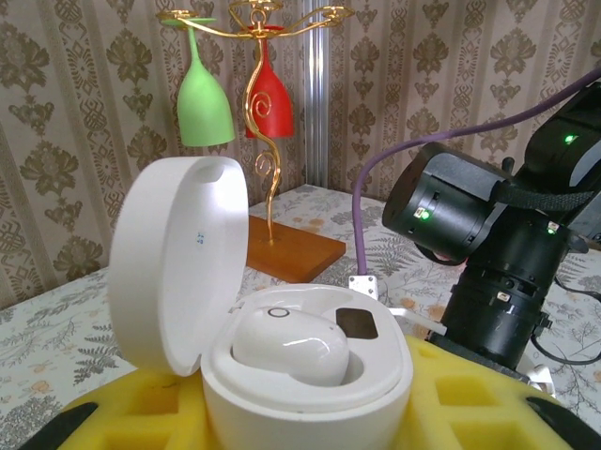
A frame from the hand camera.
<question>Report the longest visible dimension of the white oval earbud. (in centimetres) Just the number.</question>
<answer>2.0</answer>
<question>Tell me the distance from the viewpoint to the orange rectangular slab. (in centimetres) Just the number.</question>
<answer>54.9</answer>
